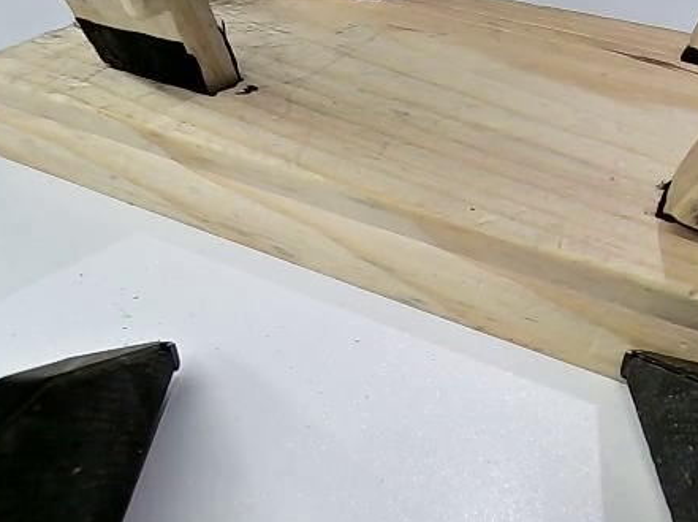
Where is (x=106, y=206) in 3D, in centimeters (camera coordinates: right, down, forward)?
(-6.8, -1.5, 15.1)

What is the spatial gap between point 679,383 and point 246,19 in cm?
17.9

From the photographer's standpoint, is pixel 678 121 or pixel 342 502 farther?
pixel 678 121

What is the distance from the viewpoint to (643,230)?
0.279 ft

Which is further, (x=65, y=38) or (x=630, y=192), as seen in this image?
(x=65, y=38)

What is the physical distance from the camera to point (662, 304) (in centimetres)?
8.5

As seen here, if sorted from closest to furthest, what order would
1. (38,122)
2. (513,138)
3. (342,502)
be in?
(342,502) < (513,138) < (38,122)

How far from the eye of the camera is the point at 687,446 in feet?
0.207

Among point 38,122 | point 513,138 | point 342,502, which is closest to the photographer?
point 342,502

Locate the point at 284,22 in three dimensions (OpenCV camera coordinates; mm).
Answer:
(-21, -83, 185)

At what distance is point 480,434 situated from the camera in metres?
0.091

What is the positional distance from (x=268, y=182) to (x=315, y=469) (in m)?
0.066

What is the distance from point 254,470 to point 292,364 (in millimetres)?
24

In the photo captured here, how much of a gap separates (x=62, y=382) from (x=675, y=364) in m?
0.098

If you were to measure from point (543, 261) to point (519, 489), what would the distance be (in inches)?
1.76

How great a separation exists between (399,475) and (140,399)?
47 millimetres

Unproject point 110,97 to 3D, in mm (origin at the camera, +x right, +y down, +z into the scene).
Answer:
(-60, -41, 139)

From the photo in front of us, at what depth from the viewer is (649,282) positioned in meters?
0.085

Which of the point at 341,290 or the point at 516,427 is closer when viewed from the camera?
the point at 516,427

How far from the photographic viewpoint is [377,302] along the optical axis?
4.69 inches

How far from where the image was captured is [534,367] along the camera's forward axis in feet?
0.336

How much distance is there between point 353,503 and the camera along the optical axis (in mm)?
83

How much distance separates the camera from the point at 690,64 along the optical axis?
6.49 inches
